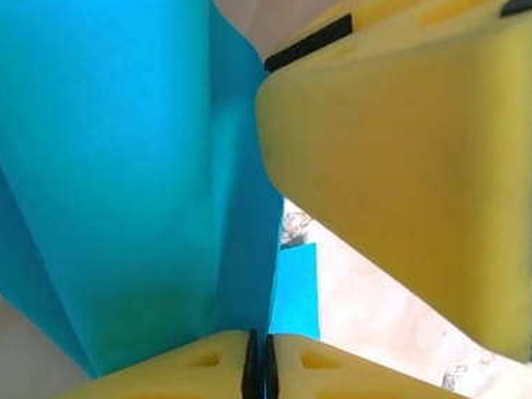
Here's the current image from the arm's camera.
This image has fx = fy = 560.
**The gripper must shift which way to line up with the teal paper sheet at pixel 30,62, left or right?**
The lateral correction needed for the teal paper sheet at pixel 30,62 is to the left.

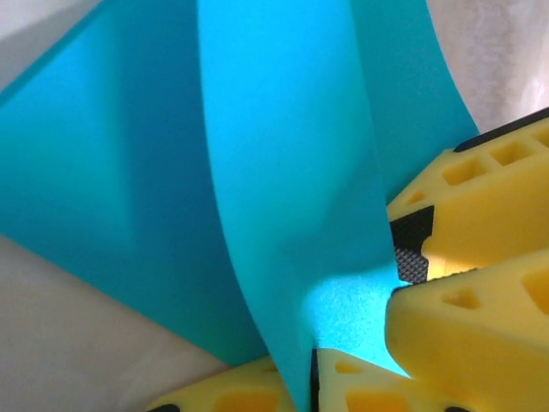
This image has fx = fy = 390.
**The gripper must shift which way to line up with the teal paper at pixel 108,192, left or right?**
The lateral correction needed for the teal paper at pixel 108,192 is to the left.

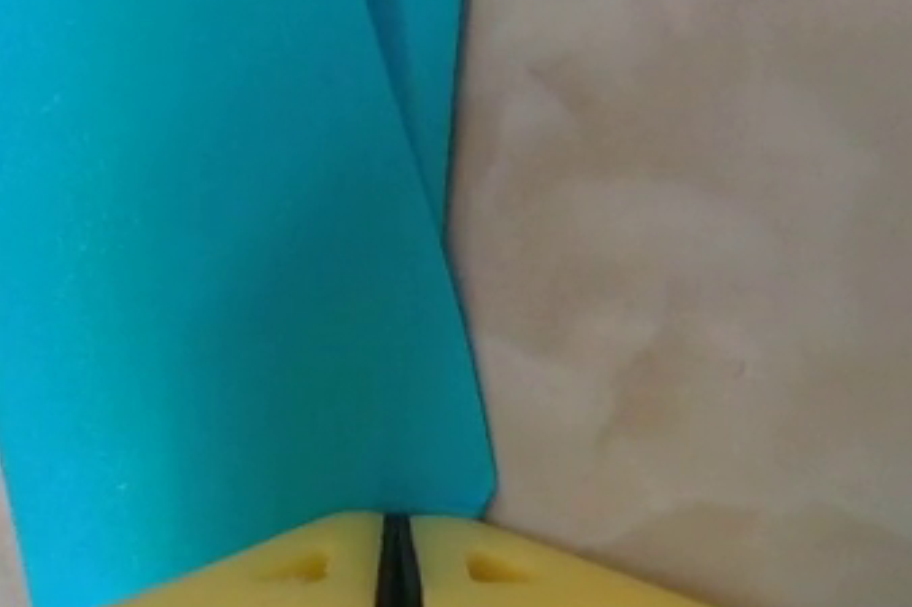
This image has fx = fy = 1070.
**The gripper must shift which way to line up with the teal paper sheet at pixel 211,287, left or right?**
The lateral correction needed for the teal paper sheet at pixel 211,287 is to the left.

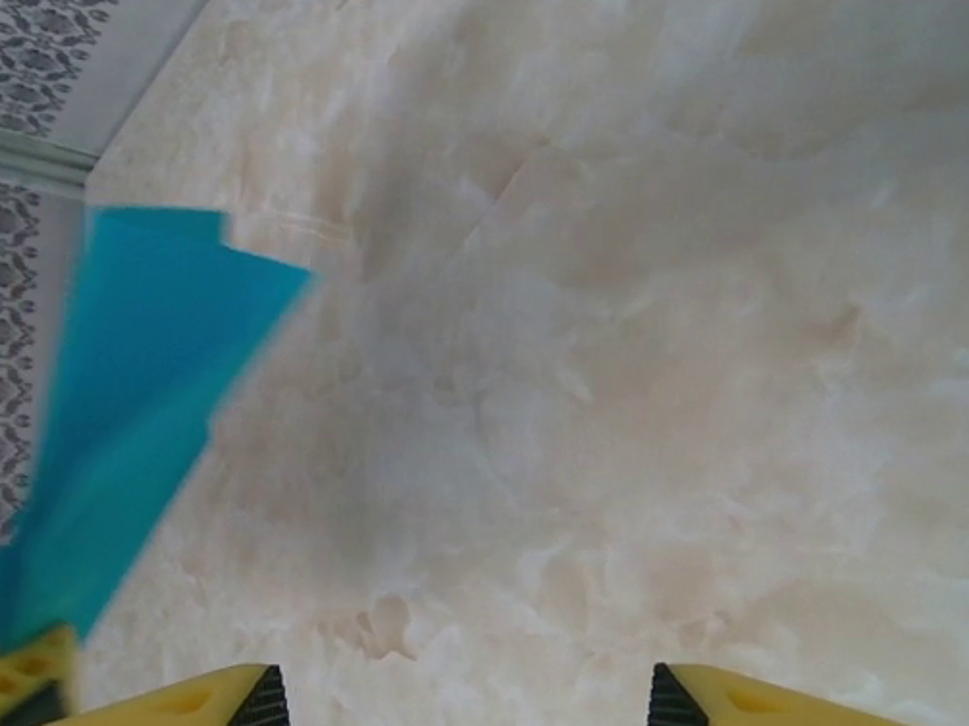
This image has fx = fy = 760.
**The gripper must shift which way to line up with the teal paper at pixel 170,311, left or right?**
The lateral correction needed for the teal paper is to the left.

